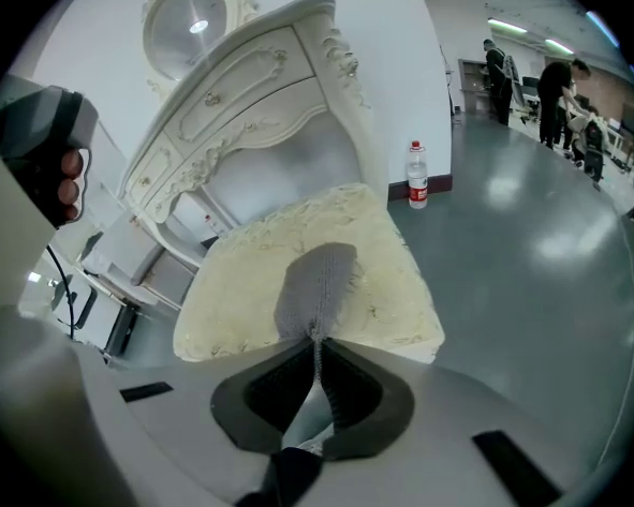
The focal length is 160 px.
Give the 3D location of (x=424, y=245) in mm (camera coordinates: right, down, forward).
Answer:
(455, -33, 611)

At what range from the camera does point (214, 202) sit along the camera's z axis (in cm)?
92.5

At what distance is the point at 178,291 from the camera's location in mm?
1016

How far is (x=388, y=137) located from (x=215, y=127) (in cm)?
66.6

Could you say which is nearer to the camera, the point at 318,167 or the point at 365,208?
the point at 365,208

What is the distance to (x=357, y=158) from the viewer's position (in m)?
0.319

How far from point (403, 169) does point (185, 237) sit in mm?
1663

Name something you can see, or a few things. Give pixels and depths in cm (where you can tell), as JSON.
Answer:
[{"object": "shiny dark floor", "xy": [534, 268]}, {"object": "bottle", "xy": [416, 178], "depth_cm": 61.1}, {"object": "white dresser", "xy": [245, 117], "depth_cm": 26.3}, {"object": "grey cloth", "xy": [319, 283]}, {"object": "cushioned seat", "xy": [238, 288], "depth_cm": 18.2}]

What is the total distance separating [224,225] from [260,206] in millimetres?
280

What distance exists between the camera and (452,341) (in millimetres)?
397

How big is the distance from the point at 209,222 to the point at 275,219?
1.009 m

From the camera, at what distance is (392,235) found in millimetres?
155

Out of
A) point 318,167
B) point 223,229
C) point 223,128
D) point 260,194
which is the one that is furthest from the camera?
point 223,229

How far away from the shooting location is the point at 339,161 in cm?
71.8

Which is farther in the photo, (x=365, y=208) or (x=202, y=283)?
(x=202, y=283)

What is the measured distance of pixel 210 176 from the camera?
400 mm

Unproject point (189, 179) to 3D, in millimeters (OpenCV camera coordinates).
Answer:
(-386, -223, 393)

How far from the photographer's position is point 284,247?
7.66 inches
